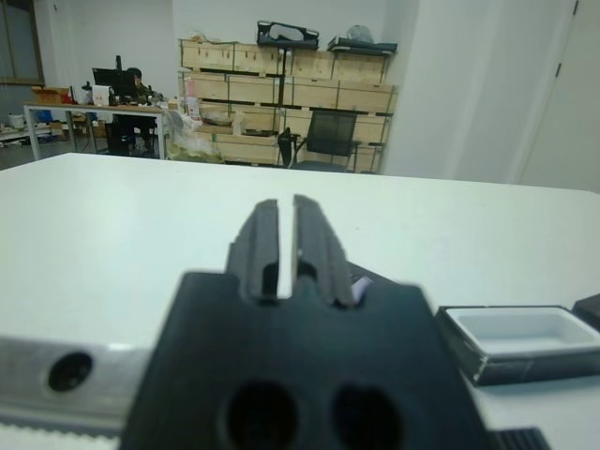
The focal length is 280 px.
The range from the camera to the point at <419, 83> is 111.9 in.
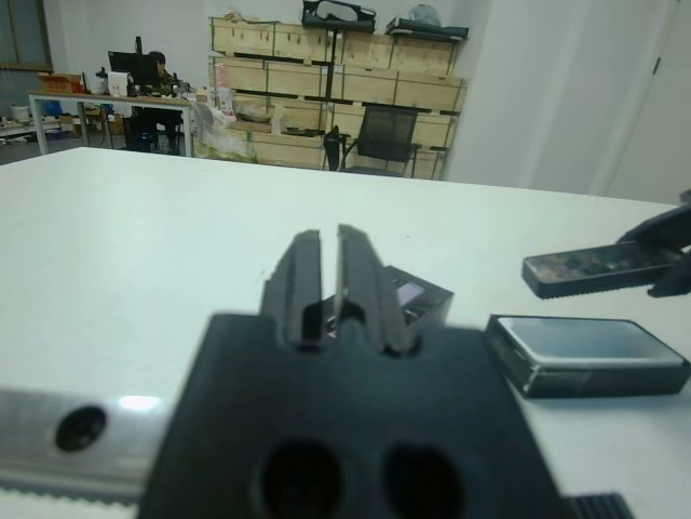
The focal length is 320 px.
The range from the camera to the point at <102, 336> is 7.8 in.
